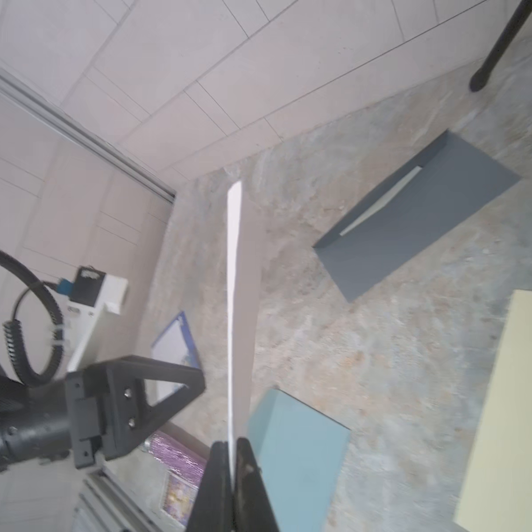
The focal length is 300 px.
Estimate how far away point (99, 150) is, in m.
0.745
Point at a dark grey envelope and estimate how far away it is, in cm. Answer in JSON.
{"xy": [461, 178], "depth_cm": 36.9}
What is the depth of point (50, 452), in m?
0.247
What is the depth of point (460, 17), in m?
0.362
